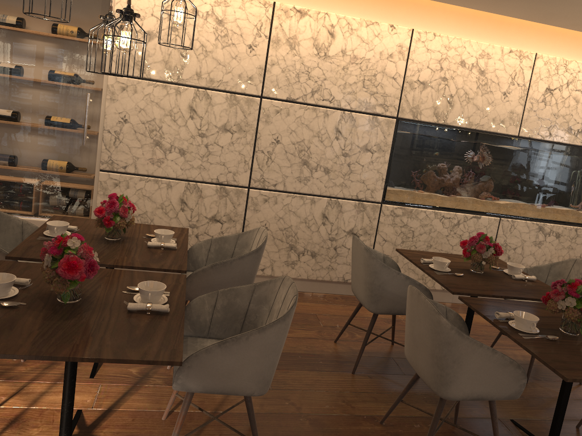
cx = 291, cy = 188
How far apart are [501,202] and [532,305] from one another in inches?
81.5

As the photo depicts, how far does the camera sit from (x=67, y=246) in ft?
6.82

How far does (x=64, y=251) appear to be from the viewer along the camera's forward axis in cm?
204

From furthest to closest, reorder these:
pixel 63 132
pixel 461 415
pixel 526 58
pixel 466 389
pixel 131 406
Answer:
pixel 526 58, pixel 63 132, pixel 461 415, pixel 131 406, pixel 466 389

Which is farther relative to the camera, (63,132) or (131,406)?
(63,132)

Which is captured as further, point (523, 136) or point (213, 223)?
point (523, 136)

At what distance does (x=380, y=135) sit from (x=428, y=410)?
2369 millimetres

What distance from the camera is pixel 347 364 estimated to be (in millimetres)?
3435

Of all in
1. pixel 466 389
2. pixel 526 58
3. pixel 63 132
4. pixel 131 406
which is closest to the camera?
pixel 466 389

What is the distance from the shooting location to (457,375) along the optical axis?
232 cm

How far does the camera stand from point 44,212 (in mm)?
4166

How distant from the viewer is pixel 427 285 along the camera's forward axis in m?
4.90

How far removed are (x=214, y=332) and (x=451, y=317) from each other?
131 cm

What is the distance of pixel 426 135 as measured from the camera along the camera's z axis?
4642 mm

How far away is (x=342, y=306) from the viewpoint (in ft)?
14.7

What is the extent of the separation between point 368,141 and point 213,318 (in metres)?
2.53

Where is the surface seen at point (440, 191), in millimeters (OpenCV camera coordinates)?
(1414, 22, 4768)

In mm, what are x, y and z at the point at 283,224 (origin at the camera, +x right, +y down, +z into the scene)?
(-69, 322, 4519)

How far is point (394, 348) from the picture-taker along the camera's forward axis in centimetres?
379

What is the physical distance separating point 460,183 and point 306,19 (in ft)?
6.87

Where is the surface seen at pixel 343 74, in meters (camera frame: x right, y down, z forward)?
(0.45, -1.00, 4.38)

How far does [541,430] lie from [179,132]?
332 centimetres

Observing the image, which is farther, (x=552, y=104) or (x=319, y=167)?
(x=552, y=104)
